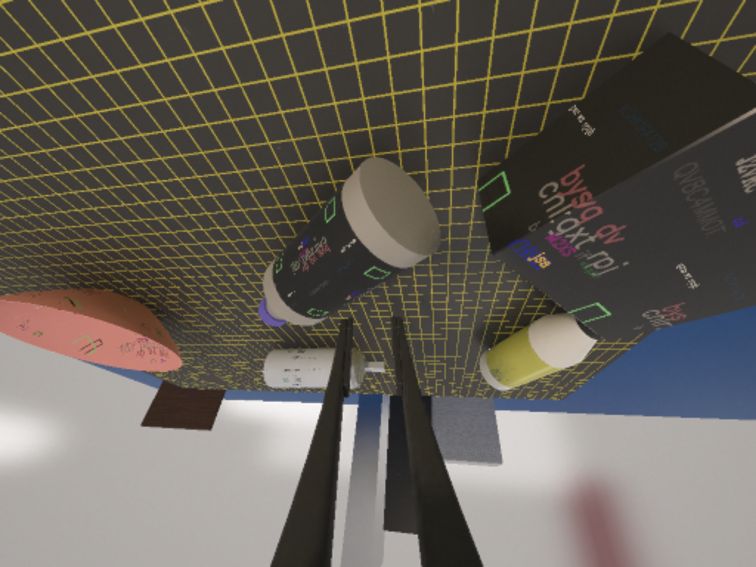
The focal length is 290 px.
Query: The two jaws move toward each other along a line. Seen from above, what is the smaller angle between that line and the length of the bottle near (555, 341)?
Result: about 74°
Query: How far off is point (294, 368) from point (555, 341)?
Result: about 30 centimetres
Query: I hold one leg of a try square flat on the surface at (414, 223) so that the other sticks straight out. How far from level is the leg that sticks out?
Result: about 0°
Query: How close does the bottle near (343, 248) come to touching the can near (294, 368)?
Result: about 12 centimetres
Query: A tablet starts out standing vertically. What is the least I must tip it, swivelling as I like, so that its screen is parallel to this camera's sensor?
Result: about 35°
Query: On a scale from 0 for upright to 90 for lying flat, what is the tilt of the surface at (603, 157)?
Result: about 0°
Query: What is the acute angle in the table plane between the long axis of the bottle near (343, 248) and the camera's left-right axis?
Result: about 49°
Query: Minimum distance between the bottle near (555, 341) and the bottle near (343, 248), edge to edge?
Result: about 16 centimetres
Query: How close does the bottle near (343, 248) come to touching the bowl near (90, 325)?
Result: about 14 centimetres
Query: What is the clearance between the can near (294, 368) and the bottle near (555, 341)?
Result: about 15 centimetres
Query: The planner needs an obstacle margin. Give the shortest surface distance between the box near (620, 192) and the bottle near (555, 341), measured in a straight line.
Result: about 2 centimetres
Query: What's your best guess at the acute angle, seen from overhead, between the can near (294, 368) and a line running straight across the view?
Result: about 13°
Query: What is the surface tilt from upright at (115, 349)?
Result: about 46°
